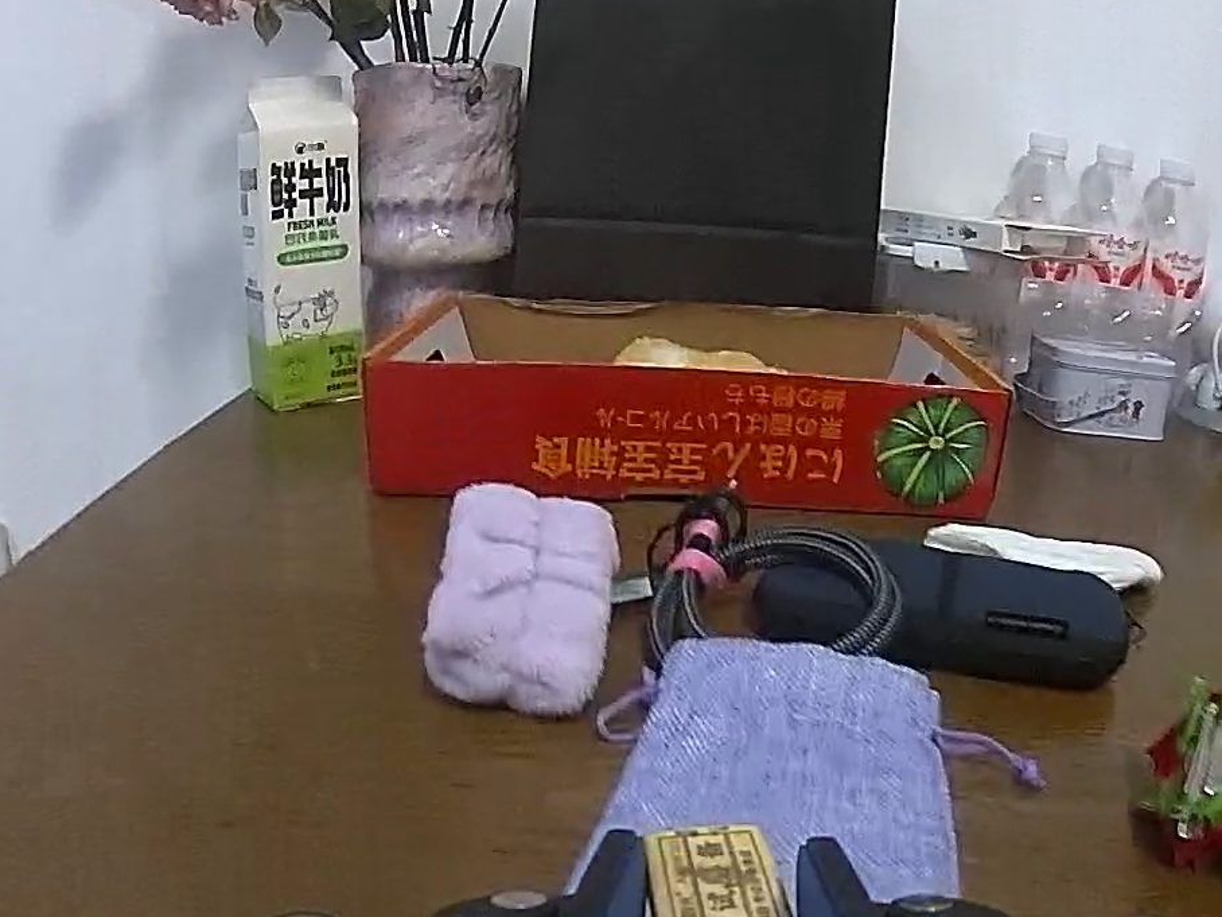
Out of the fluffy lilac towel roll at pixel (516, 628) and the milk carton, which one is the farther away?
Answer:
the milk carton
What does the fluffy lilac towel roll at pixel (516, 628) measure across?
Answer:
approximately 5.6 cm
